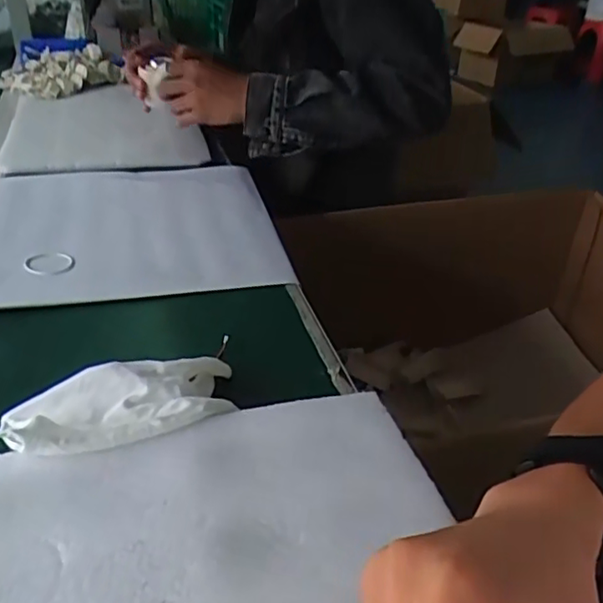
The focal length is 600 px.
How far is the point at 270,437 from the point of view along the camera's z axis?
38.5 cm

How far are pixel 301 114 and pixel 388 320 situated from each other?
1.538 ft

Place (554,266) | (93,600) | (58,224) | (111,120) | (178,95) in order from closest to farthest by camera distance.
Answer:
(93,600) < (58,224) < (178,95) < (111,120) < (554,266)

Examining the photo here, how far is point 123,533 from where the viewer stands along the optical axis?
0.32 meters

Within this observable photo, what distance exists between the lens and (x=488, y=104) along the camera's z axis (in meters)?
1.55

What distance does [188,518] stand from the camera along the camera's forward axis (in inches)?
12.96

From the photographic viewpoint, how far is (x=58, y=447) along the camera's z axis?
14.22 inches

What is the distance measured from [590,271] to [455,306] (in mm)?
248

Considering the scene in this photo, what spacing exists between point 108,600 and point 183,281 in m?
0.33

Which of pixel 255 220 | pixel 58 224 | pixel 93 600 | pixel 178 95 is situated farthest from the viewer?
pixel 178 95

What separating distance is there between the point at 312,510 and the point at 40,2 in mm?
1627

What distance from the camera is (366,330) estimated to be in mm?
1136

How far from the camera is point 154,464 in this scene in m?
0.36

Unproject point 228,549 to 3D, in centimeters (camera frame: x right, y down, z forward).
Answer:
(-3.8, 13.0, 31.3)

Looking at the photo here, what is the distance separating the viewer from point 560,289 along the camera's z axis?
1109 mm

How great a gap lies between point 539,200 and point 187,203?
23.64 inches

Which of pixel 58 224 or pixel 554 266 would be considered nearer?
pixel 58 224

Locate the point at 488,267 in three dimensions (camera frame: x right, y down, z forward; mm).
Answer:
(332, -60, 1061)

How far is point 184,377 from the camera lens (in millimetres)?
421

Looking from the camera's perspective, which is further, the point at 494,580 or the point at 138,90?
the point at 138,90

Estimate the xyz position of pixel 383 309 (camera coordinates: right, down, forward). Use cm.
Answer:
(15.3, 1.5, 110.6)

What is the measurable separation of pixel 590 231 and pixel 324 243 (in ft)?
1.53

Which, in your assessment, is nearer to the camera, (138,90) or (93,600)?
(93,600)
